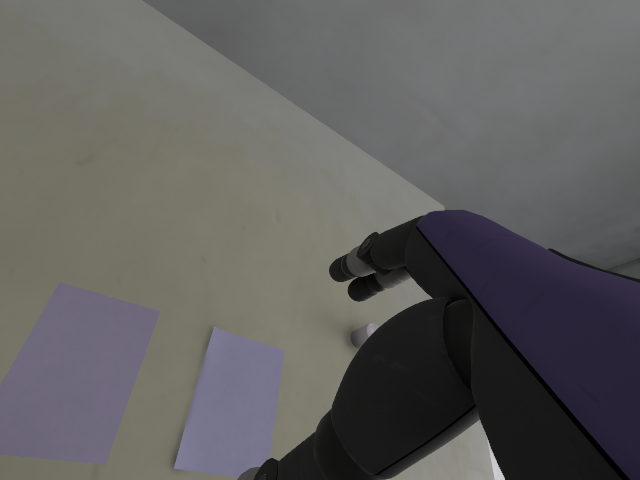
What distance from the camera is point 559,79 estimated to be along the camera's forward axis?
4.096 feet

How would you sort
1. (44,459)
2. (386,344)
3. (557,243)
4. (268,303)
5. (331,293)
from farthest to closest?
(557,243)
(331,293)
(268,303)
(44,459)
(386,344)

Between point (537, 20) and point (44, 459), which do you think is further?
point (537, 20)

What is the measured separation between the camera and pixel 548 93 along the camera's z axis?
1.292 metres

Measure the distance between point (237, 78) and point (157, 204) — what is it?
355mm

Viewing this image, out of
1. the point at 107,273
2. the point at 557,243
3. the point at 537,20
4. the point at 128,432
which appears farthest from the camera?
the point at 557,243

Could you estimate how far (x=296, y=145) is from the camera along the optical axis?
68.9cm

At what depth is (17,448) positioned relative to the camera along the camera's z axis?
0.911ft

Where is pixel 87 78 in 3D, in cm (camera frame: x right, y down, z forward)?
(-31.9, -22.2, 47.8)

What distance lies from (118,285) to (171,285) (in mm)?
55

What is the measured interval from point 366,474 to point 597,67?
1608 millimetres

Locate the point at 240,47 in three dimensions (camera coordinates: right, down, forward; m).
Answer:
(-0.282, -0.684, 1.238)

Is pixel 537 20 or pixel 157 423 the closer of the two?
pixel 157 423

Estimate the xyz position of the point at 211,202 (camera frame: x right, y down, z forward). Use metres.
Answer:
(-0.156, -0.054, 0.502)

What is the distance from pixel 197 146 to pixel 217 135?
0.050 m

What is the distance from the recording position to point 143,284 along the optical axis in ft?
1.292

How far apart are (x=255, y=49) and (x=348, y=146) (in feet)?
2.294

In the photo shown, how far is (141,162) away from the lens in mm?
466

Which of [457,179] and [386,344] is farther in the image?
[457,179]

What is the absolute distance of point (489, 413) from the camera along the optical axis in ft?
0.208

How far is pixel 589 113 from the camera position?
52.85 inches

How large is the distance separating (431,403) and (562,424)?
3.0cm

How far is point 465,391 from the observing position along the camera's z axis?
0.073 m
